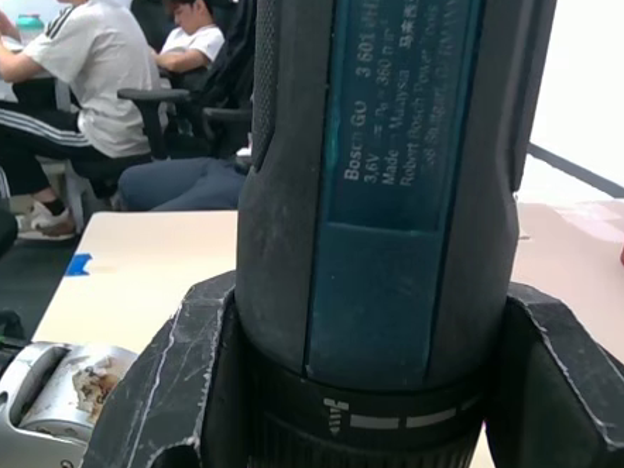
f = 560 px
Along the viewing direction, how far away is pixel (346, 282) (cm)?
6.4 cm.
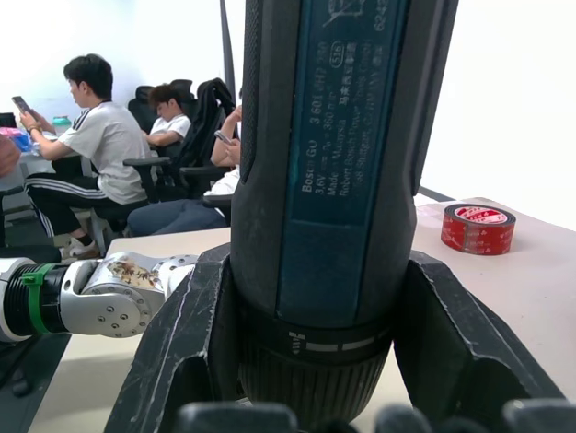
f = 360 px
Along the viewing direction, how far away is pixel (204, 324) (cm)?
5.9 cm.
